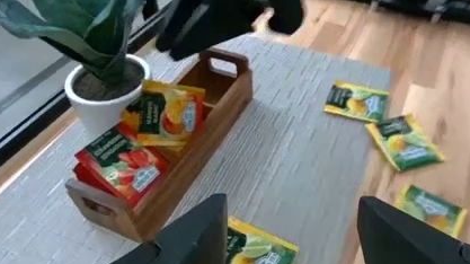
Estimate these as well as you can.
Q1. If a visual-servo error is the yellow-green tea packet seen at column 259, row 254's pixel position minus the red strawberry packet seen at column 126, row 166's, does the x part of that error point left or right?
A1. right

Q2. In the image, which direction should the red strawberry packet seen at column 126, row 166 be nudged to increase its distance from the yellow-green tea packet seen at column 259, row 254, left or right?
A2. left

